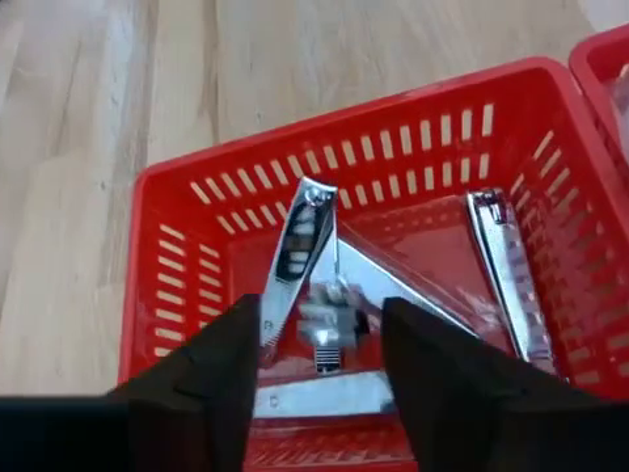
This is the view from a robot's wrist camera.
What distance separates the spot at pixel (480, 294) from the camera? Tell me briefly.
Answer: Roughly 16.4 cm.
For this image, is the spot at pixel (509, 345) less than 7 cm away from the camera?
Answer: No
Answer this for the image: the spot at pixel (599, 281) closer to the camera than the spot at pixel (547, 308)?
Answer: Yes
What depth does the camera see the spot at pixel (288, 333) at? Tell me briefly.
Answer: About 17.4 cm.
